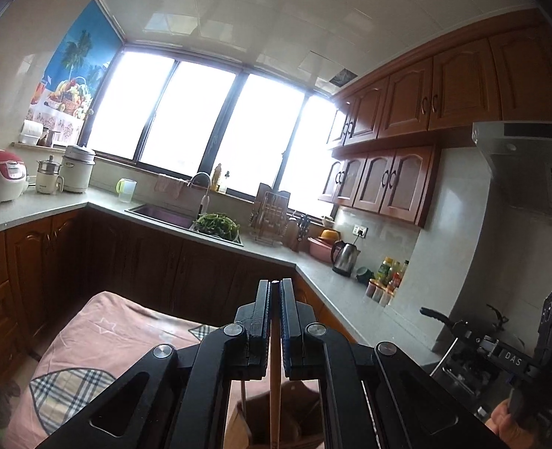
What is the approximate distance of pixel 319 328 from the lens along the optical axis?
0.246ft

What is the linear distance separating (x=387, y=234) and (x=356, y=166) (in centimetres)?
54.6

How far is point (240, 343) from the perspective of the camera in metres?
0.071

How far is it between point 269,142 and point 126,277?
166.1 cm

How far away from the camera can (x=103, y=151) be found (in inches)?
65.30

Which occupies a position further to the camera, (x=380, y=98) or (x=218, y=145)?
(x=218, y=145)

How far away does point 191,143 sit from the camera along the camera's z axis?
1.900m

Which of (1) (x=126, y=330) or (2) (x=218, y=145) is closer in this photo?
(1) (x=126, y=330)

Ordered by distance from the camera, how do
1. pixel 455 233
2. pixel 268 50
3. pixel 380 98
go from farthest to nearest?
pixel 268 50 > pixel 380 98 > pixel 455 233

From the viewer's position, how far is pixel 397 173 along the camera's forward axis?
115.8 centimetres

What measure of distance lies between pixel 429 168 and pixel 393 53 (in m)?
0.839

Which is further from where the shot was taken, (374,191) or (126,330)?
(374,191)

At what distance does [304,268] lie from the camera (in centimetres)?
143.7

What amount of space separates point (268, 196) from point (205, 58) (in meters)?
1.526

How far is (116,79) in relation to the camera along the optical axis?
154.7 cm

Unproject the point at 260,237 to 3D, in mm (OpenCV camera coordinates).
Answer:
(-119, 98, 1784)

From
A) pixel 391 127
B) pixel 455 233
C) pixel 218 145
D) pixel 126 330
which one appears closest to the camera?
pixel 126 330

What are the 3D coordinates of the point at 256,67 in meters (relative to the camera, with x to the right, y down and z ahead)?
(-0.180, -1.513, 1.836)

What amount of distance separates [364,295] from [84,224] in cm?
179.1

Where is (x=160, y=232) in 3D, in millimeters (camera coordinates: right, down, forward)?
(-683, 44, 1239)

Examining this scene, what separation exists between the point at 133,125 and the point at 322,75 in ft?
5.834

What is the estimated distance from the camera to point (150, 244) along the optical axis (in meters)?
1.234

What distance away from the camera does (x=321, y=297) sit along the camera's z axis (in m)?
1.057
